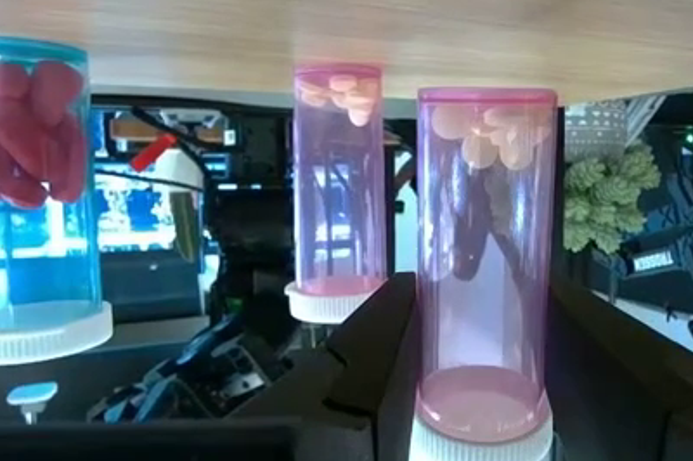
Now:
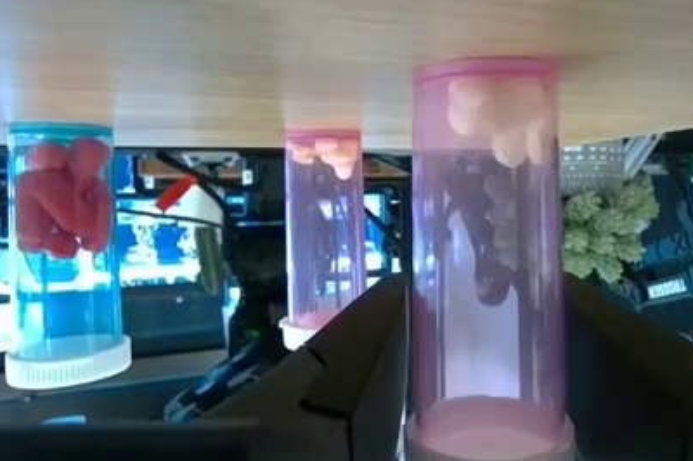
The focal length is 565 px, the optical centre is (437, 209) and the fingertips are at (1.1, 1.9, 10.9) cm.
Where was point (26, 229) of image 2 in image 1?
out of view
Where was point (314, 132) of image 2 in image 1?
[328, 67]
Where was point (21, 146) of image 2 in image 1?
out of view
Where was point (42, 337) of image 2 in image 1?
[4, 303]
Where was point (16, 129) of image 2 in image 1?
out of view
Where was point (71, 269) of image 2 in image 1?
[40, 234]
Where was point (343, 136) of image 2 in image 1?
[362, 73]
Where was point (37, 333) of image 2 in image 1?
out of view
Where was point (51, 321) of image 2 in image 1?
[15, 286]
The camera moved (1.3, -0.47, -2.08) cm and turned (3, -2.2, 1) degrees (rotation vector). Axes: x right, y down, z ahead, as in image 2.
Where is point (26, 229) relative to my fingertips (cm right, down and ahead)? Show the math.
Match in image 1: out of view, so can't triangulate
Depth by eye ≈ 13.3 cm
Right of the camera = (x − centre x) × depth / focal length = (26 − 437) × 13.3 / 565 = -9.7 cm
Down from the camera = (y − centre y) × depth / focal length = (229 − 209) × 13.3 / 565 = 0.5 cm
Offset = (right, down, depth) − fingertips = (-9.7, 0.5, 13.3) − (1.1, 1.9, 10.9) = (-10.8, -1.4, 2.4) cm
Would the fingertips close on that exact spot? no
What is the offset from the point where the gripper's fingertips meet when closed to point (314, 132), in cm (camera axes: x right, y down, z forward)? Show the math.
Match in image 1: (328, 67)
Lens distortion: small
With the camera's turn undone = (328, 67) rotated by (-3, 2.2, -1) degrees = (349, 101)
Shift in x = 349 − 314 = 35 px
Pixels from centre = 349 − 437 = -88 px
Depth = (focal length × move right − pixels from centre × move ahead) / shift = (565 × 1.3 − (-88) × (-2.08)) / 35 = (734.5 − 183.04) / 35 = 551.46 / 35 = 15.8 cm
Right of the camera = (x − centre x) × depth / focal length = (314 − 437) × 15.8 / 565 = -3.4 cm
Down from the camera = (y − centre y) × depth / focal length = (132 − 209) × 15.8 / 565 = -2.2 cm
Offset = (right, down, depth) − fingertips = (-3.4, -2.2, 15.8) − (1.1, 1.9, 10.9) = (-4.5, -4.1, 4.9) cm
Would the fingertips close on that exact spot? no
